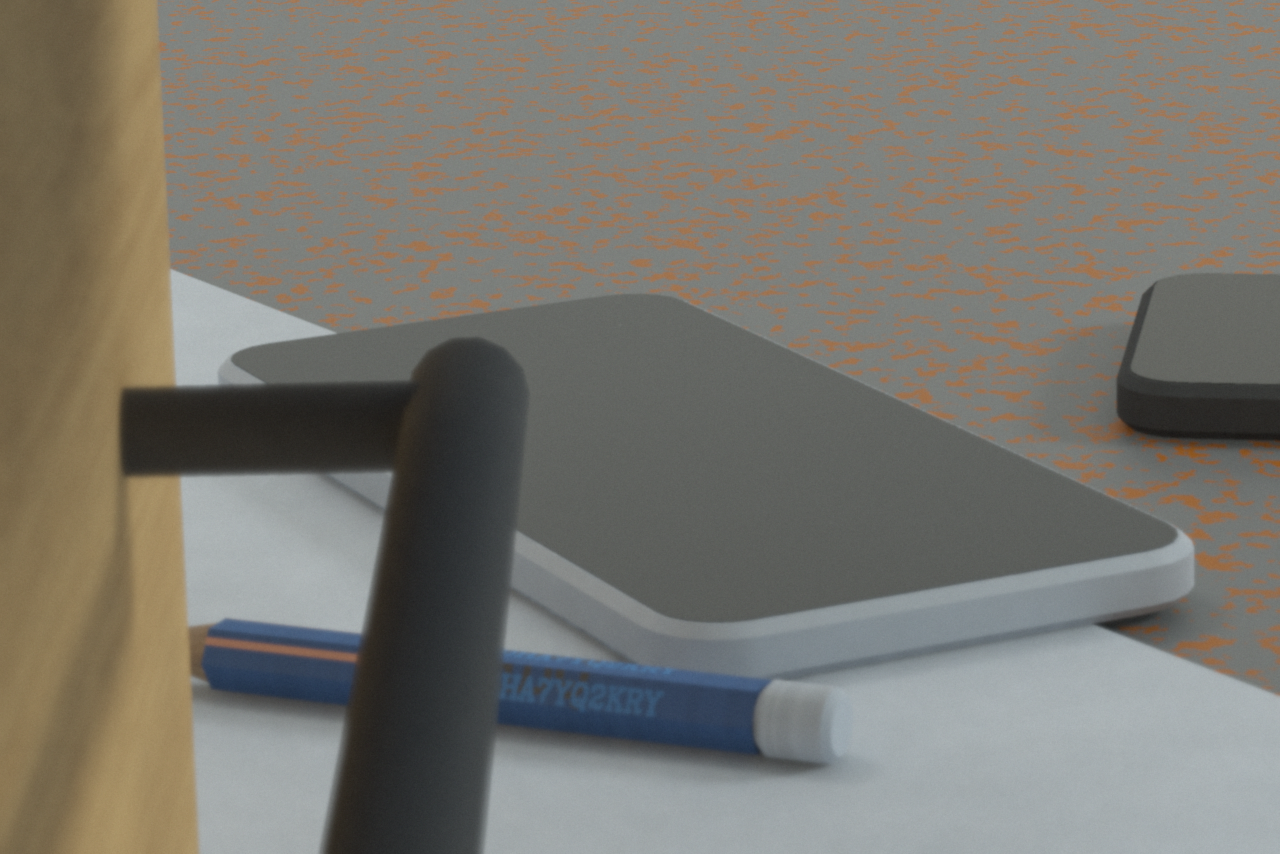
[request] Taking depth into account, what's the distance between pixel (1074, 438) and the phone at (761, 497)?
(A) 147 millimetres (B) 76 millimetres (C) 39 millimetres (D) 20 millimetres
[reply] B
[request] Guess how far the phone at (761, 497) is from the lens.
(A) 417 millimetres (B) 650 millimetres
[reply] B
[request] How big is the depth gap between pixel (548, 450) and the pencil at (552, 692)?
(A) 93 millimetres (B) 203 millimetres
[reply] A
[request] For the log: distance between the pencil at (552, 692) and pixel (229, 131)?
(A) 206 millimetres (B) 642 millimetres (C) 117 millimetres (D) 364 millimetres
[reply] D
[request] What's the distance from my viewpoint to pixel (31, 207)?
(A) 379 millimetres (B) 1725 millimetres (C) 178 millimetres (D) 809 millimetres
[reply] A
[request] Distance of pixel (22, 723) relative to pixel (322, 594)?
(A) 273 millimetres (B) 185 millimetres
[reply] A
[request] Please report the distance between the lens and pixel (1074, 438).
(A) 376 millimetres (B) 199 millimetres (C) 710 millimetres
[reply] C
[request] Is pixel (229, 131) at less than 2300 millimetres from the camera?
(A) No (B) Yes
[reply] B
